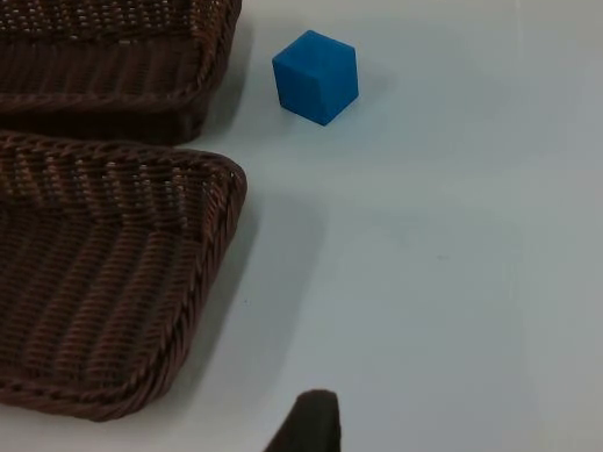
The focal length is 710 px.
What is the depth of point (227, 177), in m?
0.459
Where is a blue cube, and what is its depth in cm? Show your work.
Location: (316, 69)
Opposite edges: (274, 58), (357, 95)
Size in pixels = √((357 − 274)² + (95 − 58)²) = 91 px
Physical size ≈ 7.7 cm
Distance = focal length × physical size / size in pixels = 710 × 7.7 / 91 = 60.1 cm
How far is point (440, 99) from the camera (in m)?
0.602
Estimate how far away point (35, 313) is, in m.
0.462
